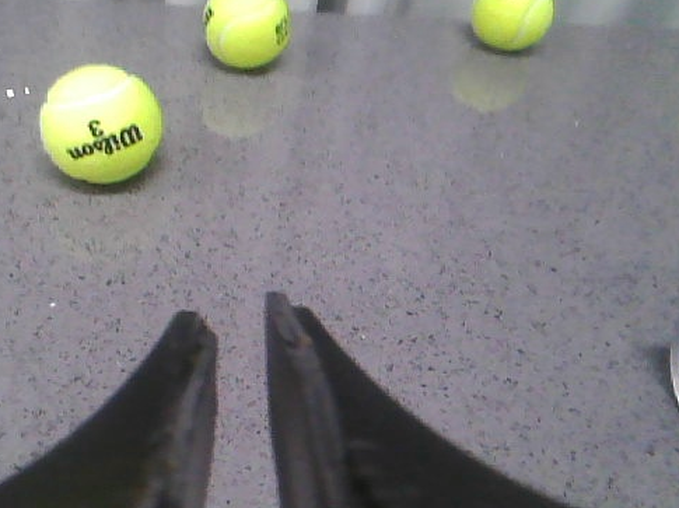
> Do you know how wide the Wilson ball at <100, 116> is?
2.6 inches
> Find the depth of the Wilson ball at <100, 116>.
14.8 inches
